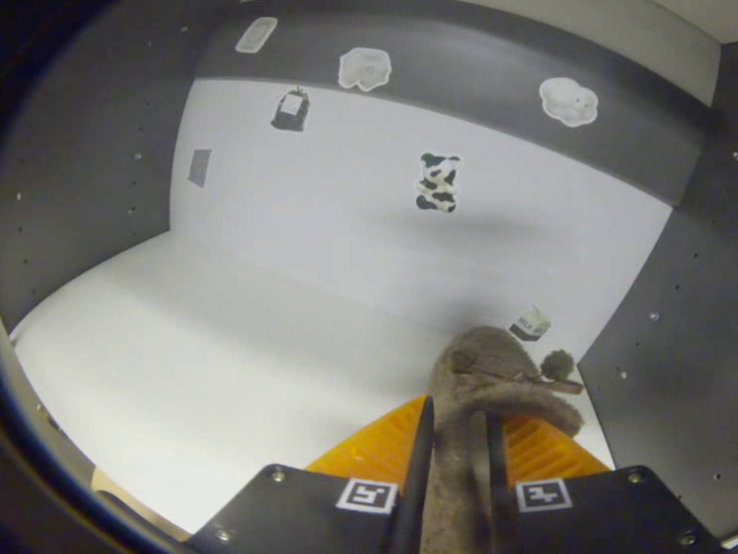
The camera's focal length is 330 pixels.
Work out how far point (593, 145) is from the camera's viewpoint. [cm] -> Around 17.8 cm.
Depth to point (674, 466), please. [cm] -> Close to 9.3 cm.
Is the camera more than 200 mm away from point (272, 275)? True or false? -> true
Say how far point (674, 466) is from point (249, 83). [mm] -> Straight line: 463 mm.
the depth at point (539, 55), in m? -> 0.157 m from the camera.
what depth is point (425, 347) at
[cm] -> Maybe 27.3 cm.
